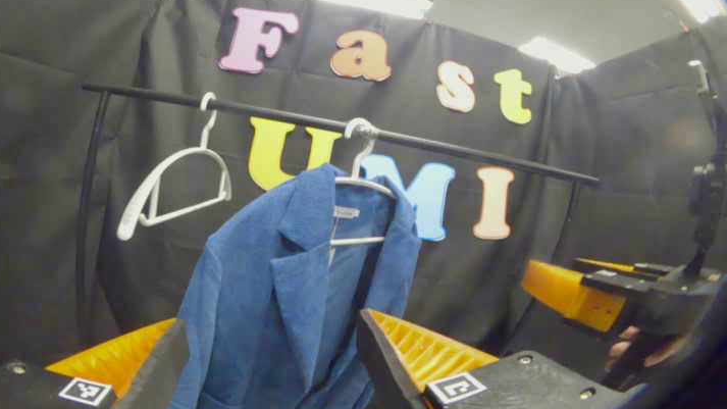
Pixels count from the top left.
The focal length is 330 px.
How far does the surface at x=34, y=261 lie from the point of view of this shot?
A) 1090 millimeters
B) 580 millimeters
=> B
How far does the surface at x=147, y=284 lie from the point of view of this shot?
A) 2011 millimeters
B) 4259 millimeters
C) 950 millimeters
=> C
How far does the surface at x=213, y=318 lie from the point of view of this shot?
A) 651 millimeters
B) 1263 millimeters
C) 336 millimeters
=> C
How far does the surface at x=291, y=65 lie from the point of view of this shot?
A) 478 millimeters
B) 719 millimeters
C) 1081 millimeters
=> C
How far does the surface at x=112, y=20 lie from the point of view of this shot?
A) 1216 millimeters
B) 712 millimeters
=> B
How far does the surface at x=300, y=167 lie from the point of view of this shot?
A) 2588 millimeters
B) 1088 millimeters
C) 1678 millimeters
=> B
